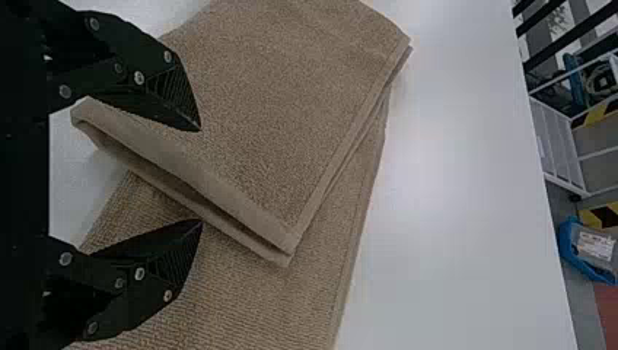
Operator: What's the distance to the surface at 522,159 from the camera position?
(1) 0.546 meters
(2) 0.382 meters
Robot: 2
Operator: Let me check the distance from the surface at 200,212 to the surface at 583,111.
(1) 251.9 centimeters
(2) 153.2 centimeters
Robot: 1
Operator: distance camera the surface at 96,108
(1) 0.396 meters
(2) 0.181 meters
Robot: 2
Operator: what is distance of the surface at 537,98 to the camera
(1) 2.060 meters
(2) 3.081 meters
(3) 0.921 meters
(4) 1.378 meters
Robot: 1
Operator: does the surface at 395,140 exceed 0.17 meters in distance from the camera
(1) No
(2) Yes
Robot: 2
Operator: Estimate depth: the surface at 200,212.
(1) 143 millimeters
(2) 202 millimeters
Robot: 2
